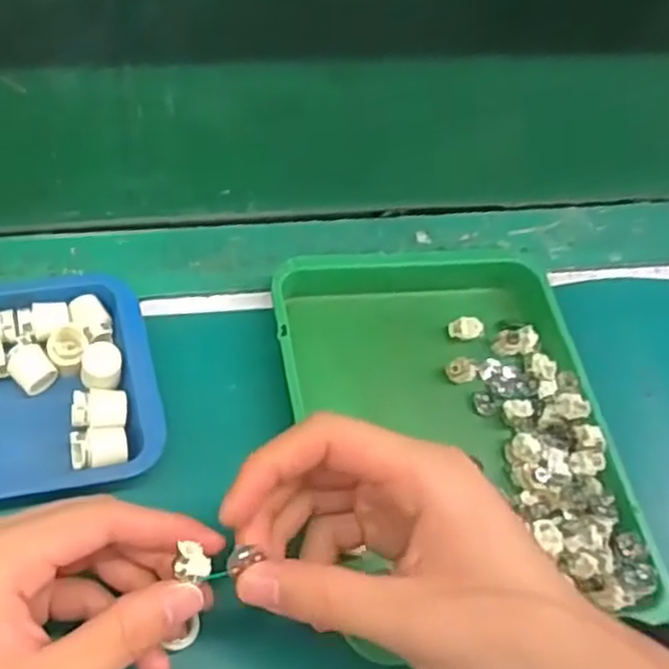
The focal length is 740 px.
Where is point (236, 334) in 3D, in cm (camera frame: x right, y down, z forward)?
(-5.9, 0.0, 41.8)

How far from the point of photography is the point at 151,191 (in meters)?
0.468

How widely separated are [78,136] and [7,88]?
0.062 metres

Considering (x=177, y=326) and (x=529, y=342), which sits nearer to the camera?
(x=177, y=326)

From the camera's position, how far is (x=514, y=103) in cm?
58.5

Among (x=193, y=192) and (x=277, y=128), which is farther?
(x=277, y=128)

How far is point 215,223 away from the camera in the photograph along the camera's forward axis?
46.1 cm

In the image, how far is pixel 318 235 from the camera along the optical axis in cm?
47.3

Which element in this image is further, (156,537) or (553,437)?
(553,437)

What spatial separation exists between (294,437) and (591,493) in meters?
0.205

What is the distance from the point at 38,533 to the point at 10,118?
323 millimetres

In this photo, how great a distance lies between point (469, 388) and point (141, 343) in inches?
7.24

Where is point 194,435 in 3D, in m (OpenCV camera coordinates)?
(-0.079, 0.055, 0.397)

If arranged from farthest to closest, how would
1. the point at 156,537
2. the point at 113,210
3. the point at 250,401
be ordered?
the point at 113,210
the point at 250,401
the point at 156,537

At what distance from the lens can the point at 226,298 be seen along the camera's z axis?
428 mm

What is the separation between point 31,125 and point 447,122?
0.976 ft

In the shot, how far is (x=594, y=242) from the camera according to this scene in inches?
20.79

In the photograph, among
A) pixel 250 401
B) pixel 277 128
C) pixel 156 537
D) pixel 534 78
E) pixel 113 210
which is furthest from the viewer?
pixel 534 78

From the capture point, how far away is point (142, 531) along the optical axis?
26.6cm

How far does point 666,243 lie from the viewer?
53.9cm

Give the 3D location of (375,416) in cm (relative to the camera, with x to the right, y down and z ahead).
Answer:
(1.7, 4.4, 41.4)

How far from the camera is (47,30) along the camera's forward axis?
1.670 ft

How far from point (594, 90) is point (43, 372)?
1.453 ft
